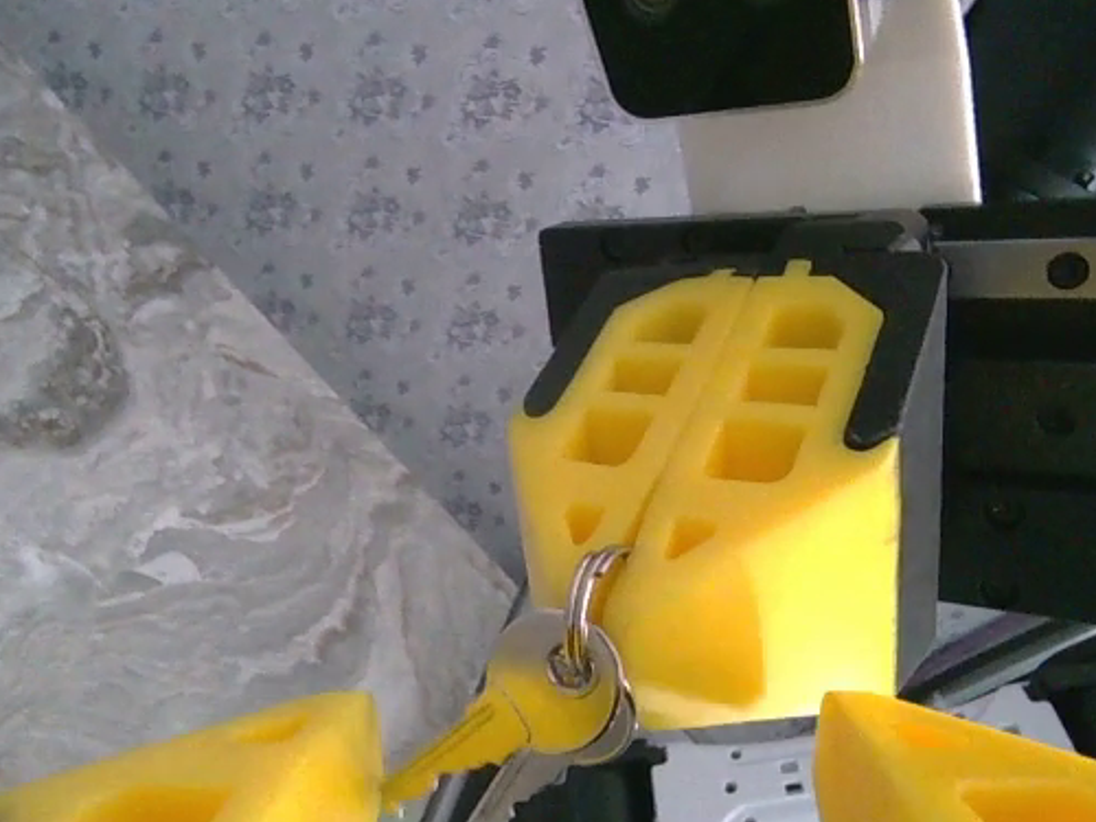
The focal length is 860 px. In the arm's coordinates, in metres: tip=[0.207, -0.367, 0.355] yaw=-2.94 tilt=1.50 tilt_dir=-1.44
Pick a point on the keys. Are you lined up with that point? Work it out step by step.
Keys: at (531, 733)
Spot straight below the gripper: (597, 739)
Offset right in the image ≈ -0.005 m
Offset up in the image ≈ 0.000 m
Image right, in the arm's axes = (cos(yaw), sin(yaw)) = (cos(-2.94), sin(-2.94)) = (-0.980, -0.200)
Image up, in the arm's axes = (-sin(yaw), cos(yaw)) = (0.200, -0.980)
Move = offset right × image right + offset up × image up = -0.005 × (-0.980, -0.200) + 0.000 × (0.200, -0.980) = (0.005, 0.001) m
Target = tip + move = (0.207, -0.367) + (0.005, 0.001) = (0.212, -0.366) m
Length of the move = √(0.005² + 0.001²) = 0.005 m
Lined up (within 0.02 m)? 0.005 < 0.02, so yes
